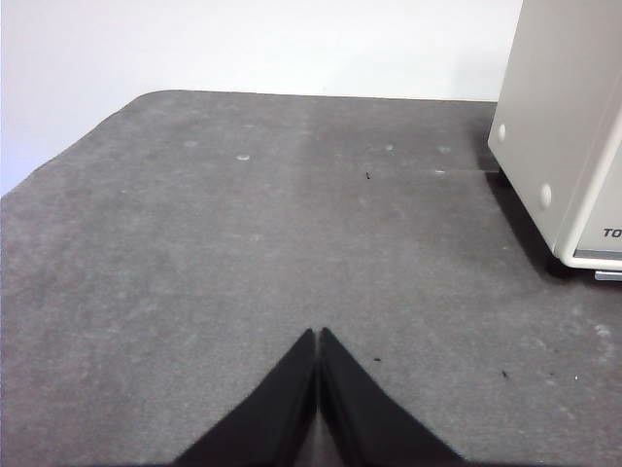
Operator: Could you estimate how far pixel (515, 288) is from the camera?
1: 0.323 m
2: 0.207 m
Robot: 1
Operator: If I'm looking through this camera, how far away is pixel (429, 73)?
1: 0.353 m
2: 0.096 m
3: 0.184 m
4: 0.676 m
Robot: 4
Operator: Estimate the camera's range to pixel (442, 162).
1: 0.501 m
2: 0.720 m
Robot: 1
